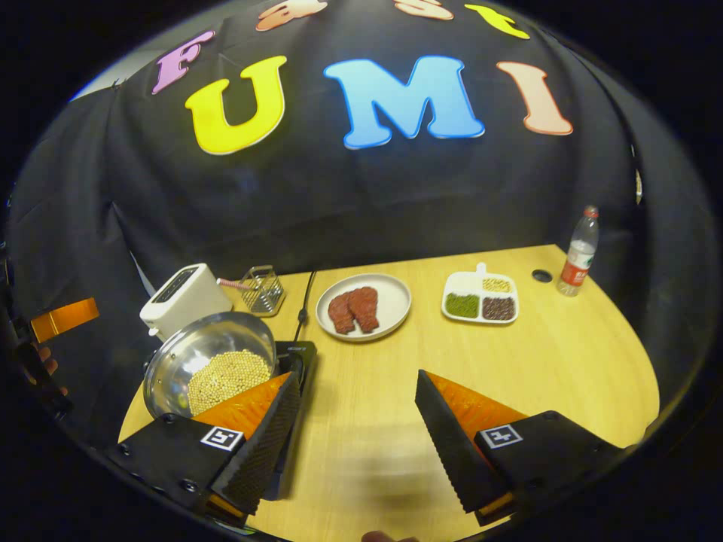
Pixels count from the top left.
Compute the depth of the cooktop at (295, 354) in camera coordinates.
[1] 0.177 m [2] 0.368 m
2

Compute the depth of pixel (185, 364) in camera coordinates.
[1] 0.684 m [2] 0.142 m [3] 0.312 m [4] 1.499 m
3

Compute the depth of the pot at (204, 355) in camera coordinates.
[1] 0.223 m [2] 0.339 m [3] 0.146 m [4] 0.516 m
2

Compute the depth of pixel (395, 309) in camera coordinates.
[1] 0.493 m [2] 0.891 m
1

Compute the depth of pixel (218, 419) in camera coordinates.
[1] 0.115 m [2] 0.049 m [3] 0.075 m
3

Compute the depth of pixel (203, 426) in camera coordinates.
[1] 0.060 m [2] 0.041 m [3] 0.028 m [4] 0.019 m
1

